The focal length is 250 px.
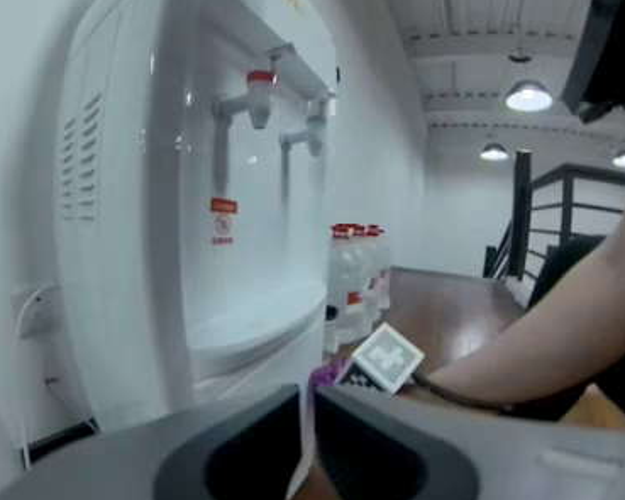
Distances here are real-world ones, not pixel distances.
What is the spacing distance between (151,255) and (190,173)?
0.265 ft

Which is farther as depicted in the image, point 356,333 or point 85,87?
point 356,333

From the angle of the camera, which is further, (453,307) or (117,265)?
(453,307)

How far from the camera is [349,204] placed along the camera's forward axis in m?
1.555

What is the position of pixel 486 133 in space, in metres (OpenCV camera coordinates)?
(3.314, -2.219, 4.151)

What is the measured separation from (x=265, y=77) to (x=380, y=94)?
7.200 feet

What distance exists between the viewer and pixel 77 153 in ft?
0.606

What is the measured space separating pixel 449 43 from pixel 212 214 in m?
3.809

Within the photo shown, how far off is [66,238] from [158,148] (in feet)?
0.679

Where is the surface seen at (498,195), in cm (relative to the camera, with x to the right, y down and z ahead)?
(333.9, -98.7, 403.4)

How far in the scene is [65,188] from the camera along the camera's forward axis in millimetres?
206

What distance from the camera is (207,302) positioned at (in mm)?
214

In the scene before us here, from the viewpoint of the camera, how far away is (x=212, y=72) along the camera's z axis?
18.6cm

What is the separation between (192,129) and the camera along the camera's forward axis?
0.595ft

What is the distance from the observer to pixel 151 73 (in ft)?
0.392

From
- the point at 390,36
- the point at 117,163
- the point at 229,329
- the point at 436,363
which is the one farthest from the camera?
the point at 390,36

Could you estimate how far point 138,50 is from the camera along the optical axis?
0.415 feet
